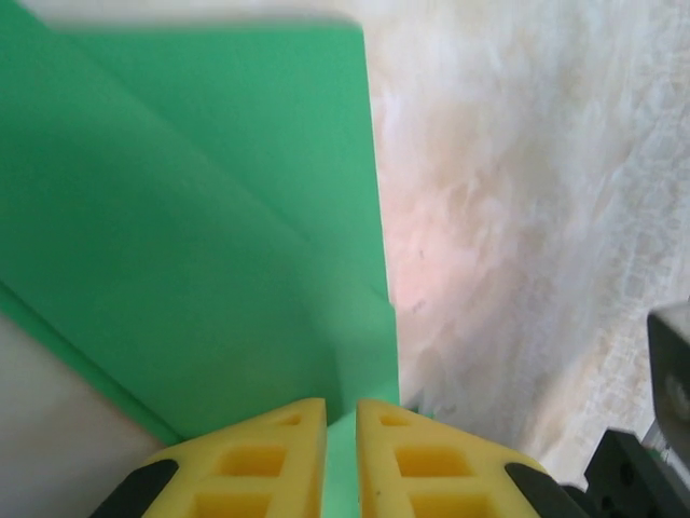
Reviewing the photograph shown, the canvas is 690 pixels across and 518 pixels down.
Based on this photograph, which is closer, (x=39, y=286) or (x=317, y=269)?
(x=39, y=286)

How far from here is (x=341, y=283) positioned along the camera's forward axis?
9.1 centimetres

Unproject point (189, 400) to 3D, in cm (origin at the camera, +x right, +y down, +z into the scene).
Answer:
(-2.6, 2.4, 7.3)

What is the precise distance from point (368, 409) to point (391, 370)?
0.026 meters

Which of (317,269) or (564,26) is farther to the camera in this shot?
(564,26)

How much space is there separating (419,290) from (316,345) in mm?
36

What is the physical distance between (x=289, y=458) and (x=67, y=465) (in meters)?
0.032

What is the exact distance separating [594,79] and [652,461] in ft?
0.438

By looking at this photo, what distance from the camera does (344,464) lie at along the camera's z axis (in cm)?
10.0

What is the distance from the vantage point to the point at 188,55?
6.1 centimetres

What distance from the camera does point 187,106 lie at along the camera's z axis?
0.063 m

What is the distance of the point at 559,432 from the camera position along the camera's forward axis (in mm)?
220

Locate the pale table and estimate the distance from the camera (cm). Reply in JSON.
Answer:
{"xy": [518, 216], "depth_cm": 14.0}

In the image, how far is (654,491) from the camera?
0.107m

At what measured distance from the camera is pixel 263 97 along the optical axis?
71 mm

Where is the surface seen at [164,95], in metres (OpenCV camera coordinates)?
(-0.025, -0.024, 0.061)

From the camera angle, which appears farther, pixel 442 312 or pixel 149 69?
pixel 442 312

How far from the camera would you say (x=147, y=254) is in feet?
0.209
